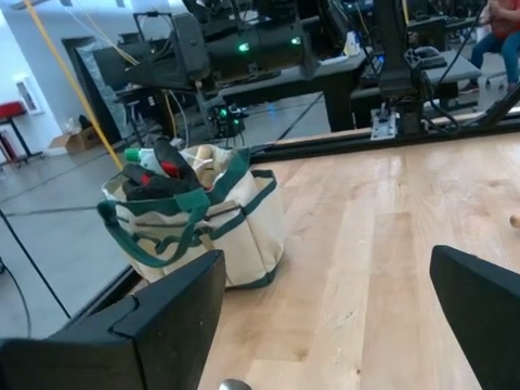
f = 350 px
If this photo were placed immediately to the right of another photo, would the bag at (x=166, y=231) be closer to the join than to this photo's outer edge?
yes
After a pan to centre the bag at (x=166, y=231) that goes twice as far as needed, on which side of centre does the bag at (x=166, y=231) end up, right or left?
right
